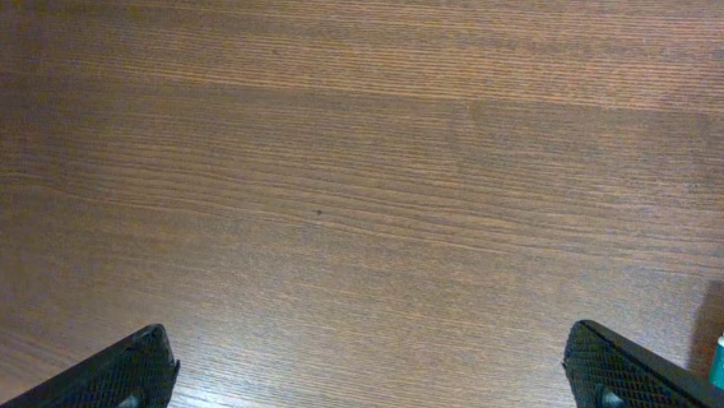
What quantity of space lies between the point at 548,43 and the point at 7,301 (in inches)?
20.00

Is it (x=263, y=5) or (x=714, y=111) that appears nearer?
(x=714, y=111)

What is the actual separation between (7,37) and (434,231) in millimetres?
421

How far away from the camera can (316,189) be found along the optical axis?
0.318 metres

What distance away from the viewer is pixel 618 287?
27.2cm

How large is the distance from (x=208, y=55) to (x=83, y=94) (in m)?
0.125

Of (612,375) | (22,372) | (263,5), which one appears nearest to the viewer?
(612,375)

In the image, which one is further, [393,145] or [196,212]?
[196,212]

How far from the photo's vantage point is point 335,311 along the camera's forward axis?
1.039ft

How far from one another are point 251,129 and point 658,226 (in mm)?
299

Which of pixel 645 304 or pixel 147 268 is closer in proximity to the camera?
pixel 645 304

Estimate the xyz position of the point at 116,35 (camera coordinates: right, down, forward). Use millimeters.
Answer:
(-210, -145, 356)

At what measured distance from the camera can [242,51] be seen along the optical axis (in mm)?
330

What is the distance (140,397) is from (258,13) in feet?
1.015

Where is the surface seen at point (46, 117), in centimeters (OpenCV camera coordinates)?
(-28.2, -7.7, 37.4)

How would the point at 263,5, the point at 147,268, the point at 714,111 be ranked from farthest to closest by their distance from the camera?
the point at 147,268
the point at 263,5
the point at 714,111

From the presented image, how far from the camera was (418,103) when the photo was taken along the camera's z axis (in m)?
0.299

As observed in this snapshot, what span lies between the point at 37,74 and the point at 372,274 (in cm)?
35.0

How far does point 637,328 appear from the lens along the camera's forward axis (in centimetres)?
27.0

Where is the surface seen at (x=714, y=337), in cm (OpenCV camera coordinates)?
(22.8, 8.6, 26.0)

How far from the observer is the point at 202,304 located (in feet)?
1.123

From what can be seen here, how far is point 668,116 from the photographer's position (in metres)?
0.263

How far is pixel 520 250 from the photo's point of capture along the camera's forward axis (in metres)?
0.286
